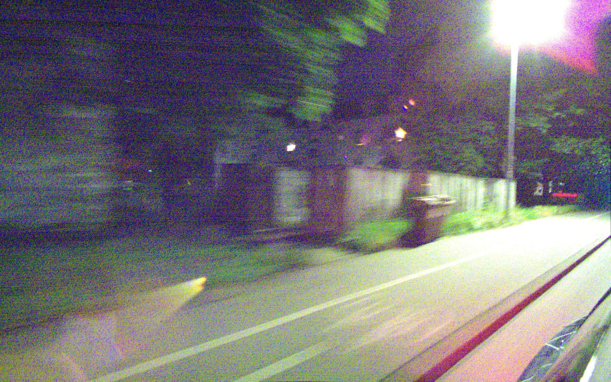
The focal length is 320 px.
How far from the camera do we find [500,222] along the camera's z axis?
11565mm

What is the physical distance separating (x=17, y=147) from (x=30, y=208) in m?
1.48

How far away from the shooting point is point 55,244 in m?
6.66

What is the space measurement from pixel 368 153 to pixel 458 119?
25.2 feet

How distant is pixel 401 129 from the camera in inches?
976

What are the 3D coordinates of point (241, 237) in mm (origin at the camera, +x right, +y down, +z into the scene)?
(-1576, 1272, 8258)

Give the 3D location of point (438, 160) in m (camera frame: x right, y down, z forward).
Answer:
(9.16, -1.72, 21.09)

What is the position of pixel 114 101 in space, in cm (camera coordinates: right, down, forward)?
(-488, -217, 824)

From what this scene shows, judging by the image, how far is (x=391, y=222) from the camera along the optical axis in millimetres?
8365

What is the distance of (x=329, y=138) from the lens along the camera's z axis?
29.3 meters

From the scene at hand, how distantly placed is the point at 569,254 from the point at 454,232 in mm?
2664

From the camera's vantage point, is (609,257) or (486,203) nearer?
(609,257)

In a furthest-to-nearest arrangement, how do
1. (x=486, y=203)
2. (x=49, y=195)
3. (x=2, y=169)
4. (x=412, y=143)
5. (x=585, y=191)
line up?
(x=585, y=191) > (x=412, y=143) > (x=486, y=203) > (x=49, y=195) > (x=2, y=169)

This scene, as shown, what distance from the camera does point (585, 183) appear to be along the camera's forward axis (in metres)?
34.4

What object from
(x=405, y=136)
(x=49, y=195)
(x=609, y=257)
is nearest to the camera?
(x=609, y=257)

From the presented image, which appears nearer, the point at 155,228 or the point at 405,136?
the point at 155,228

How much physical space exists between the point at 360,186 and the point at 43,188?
8.23 meters

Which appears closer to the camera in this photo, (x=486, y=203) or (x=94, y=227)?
(x=94, y=227)

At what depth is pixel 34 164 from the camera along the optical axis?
8.07 metres

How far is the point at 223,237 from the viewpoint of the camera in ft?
25.0

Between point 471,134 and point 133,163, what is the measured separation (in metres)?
19.3

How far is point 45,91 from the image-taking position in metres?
6.69

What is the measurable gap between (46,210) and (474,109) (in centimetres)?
2254
